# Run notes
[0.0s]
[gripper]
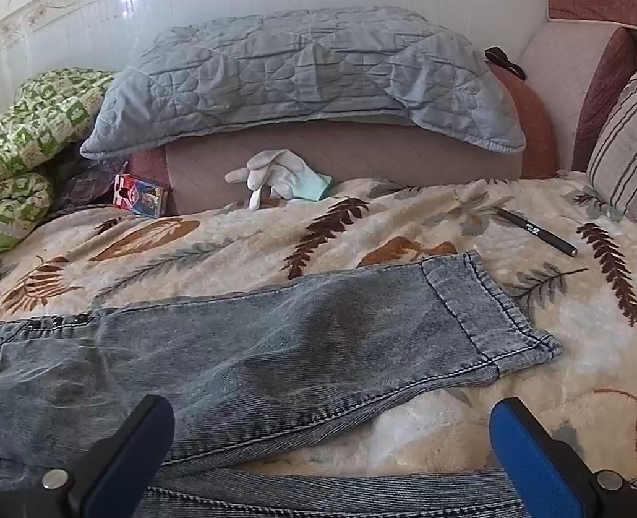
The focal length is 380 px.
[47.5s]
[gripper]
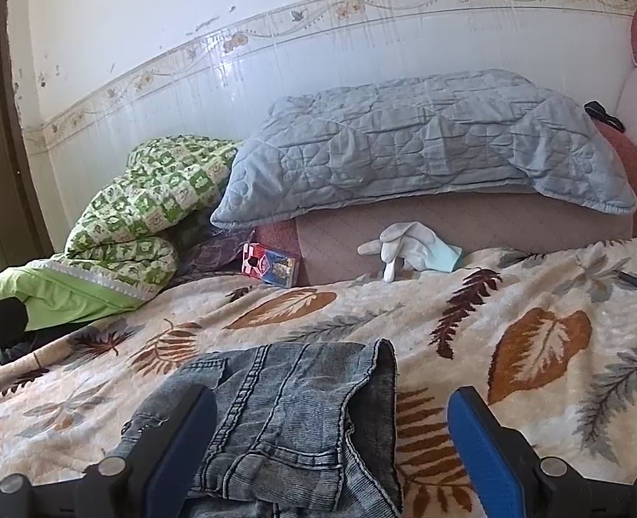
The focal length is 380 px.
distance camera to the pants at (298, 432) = 24 centimeters.
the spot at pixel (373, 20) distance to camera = 77 centimeters.
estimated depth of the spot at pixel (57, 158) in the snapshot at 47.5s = 108 centimeters.
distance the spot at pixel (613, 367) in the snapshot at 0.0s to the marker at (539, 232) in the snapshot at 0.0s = 23 centimeters.
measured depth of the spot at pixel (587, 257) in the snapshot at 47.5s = 48 centimeters.
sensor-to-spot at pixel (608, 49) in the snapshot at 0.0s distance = 50 centimeters.
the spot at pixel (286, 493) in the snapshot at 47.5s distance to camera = 19 centimeters.
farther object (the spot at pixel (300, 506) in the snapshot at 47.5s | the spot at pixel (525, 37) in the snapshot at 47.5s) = The spot at pixel (525, 37) in the snapshot at 47.5s.
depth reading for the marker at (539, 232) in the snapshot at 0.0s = 42 centimeters.
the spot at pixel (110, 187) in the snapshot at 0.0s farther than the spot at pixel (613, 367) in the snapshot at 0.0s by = 41 centimeters.
